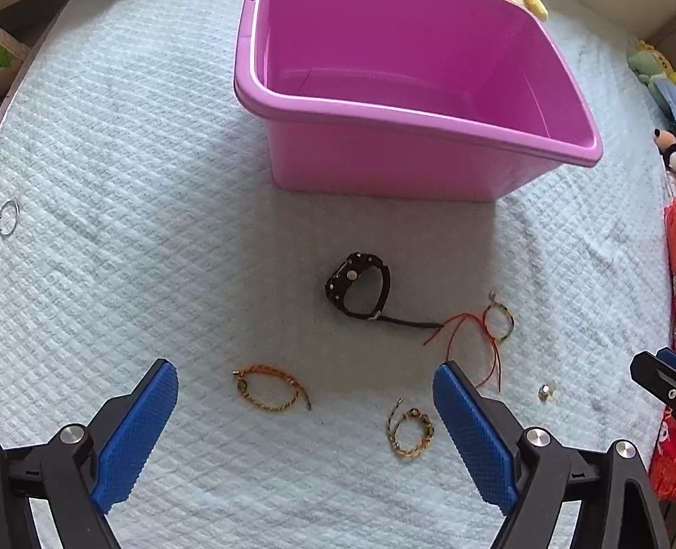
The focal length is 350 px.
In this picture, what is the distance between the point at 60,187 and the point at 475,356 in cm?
57.4

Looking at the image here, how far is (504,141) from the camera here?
0.238m

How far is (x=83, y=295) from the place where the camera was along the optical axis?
32.7cm

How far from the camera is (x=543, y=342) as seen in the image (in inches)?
16.18

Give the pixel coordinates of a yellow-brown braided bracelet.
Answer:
[411,433]

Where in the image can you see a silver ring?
(8, 217)

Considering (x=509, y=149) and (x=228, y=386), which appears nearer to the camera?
(x=509, y=149)

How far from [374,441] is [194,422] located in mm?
195

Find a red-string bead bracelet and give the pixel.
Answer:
(500, 324)

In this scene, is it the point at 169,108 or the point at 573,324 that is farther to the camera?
the point at 573,324

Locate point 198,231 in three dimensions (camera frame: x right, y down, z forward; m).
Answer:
(-0.155, -0.048, 0.366)

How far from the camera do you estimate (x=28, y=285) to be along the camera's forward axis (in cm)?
31.3

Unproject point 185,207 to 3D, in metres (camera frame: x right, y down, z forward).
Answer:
(-0.174, -0.077, 0.368)

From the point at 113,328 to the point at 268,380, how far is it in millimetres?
184

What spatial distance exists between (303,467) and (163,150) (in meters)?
0.410

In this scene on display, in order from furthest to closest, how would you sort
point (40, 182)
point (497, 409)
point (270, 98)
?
point (40, 182) → point (270, 98) → point (497, 409)

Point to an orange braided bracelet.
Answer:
(272, 395)

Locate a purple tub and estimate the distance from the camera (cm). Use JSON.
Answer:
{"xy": [397, 167], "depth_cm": 32.6}

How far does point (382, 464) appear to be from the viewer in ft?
1.133

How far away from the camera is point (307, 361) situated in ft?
1.178

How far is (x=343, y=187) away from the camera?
0.383m

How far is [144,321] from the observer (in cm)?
33.8

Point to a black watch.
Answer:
(359,285)
